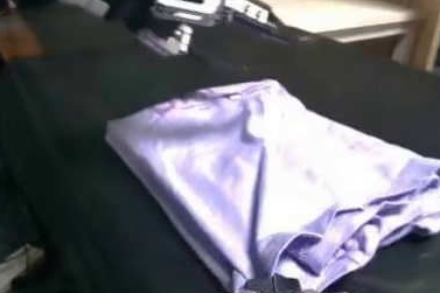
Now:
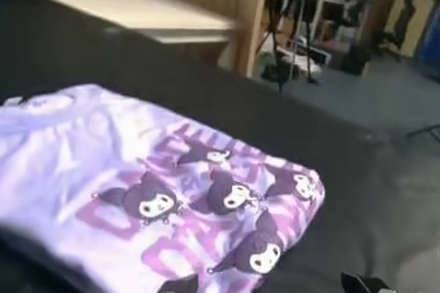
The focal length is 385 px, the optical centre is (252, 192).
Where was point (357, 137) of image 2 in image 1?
out of view
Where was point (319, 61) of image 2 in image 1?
out of view
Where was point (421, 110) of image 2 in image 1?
out of view
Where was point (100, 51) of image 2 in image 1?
[303, 62]
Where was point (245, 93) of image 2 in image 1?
out of view
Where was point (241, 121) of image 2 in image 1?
out of view
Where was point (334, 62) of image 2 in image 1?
out of view
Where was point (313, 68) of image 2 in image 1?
out of view
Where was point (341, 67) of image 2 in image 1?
out of view
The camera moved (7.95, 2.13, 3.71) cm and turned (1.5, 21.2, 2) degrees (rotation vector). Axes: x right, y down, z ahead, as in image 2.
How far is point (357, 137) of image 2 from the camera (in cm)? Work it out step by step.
Same point in image 1: out of view, so can't triangulate
Depth by eye: about 52.9 cm
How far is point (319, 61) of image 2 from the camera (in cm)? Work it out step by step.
Same point in image 1: out of view, so can't triangulate
Depth by eye: about 501.7 cm
